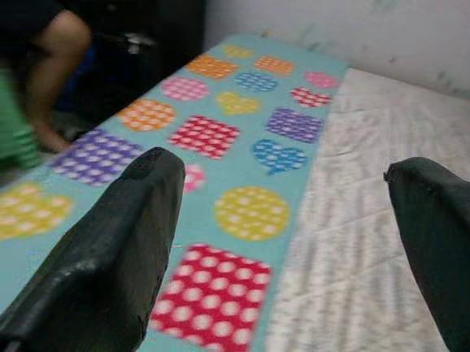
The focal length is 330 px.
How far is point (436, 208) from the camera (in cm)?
7.6
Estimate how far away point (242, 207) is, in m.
0.60
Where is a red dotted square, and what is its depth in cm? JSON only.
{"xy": [208, 306], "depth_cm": 44.2}
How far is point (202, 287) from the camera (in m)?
0.46
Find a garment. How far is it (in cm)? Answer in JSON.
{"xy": [28, 10], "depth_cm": 88.2}
